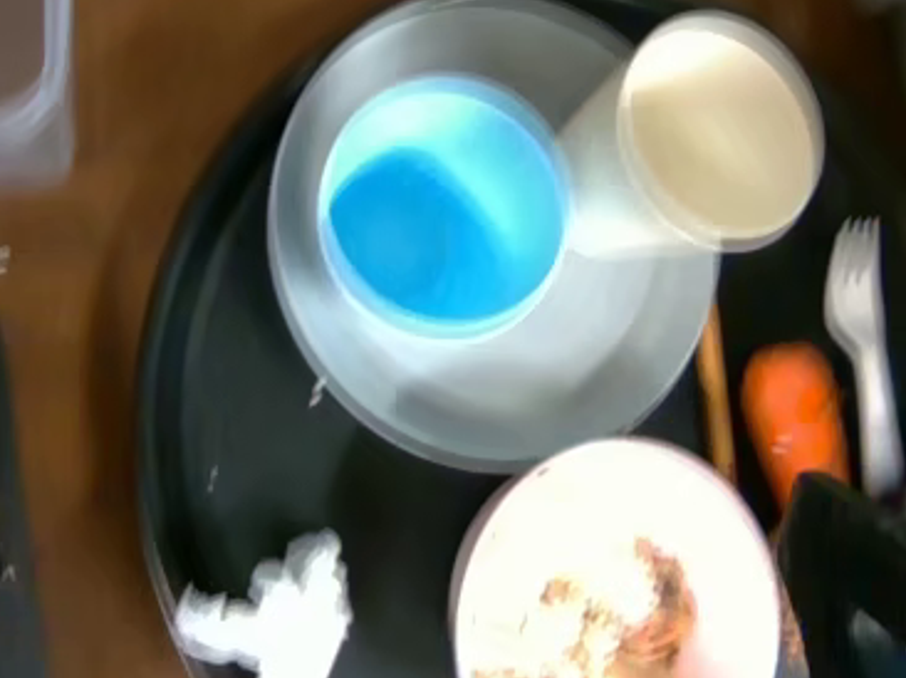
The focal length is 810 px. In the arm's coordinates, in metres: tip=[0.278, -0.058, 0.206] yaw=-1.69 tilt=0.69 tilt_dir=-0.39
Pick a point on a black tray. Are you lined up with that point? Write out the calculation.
Black tray: at (261, 468)
Going straight down, the gripper lands at: (267, 441)
Gap right in the image ≈ -0.002 m
Gap up in the image ≈ -0.009 m
Image right, in the arm's axes = (cos(yaw), sin(yaw)) = (cos(-1.69), sin(-1.69)) = (-0.119, -0.993)
Image up, in the arm's axes = (-sin(yaw), cos(yaw)) = (0.993, -0.119)
Move = gap right × image right + gap up × image up = -0.002 × (-0.119, -0.993) + (-0.009) × (0.993, -0.119) = (-0.009, 0.003) m
New position = tip + move = (0.278, -0.058) + (-0.009, 0.003) = (0.269, -0.055) m
Distance to move = √((-0.009)² + 0.003²) = 0.009 m
Lined up (within 0.02 m)? 0.009 < 0.02, so yes
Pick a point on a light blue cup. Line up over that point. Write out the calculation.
Light blue cup: at (441, 186)
Going straight down, the gripper lands at: (267, 441)
Gap right in the image ≈ 0.062 m
Gap up in the image ≈ 0.099 m
Image right, in the arm's axes = (cos(yaw), sin(yaw)) = (cos(-1.69), sin(-1.69)) = (-0.119, -0.993)
Image up, in the arm's axes = (-sin(yaw), cos(yaw)) = (0.993, -0.119)
Move = gap right × image right + gap up × image up = 0.062 × (-0.119, -0.993) + 0.099 × (0.993, -0.119) = (0.091, -0.073) m
New position = tip + move = (0.278, -0.058) + (0.091, -0.073) = (0.369, -0.131) m
Distance to move = √(0.091² + (-0.073)²) = 0.117 m
Lined up already (within 0.02 m)? 0.117 ≥ 0.02, so no
